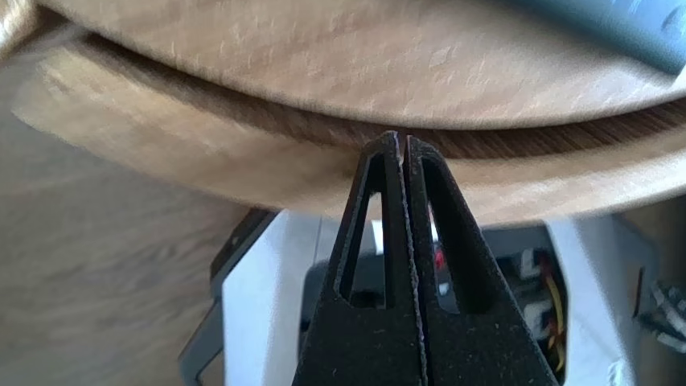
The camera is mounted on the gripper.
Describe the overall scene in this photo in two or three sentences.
A gripper with two closed, pointed fingers reaches toward the curved edge of a round wooden surface, which looks blurred. Below it are white panels around a dark opening with some wires showing, and a wood-like floor or surface is visible at the left. Part of a bluish object shows in the top right corner.

How much more depth does the spot at pixel [190, 264] have than the dark groove @ [566, 133]? I need it in centimetres. Format: JSON
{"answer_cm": 66.9}

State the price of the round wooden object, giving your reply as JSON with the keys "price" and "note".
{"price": null, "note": "The price can't be told from the photo."}

Under 20 cm from the camera, the spot at pixel [154, 80]? Format: JSON
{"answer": true}

camera to the spot at pixel [433, 89] longer than camera to the spot at pixel [242, 324]? Format: JSON
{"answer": false}

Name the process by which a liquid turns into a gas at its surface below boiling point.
Evaporation

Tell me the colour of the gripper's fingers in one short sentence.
The gripper's fingers are black.

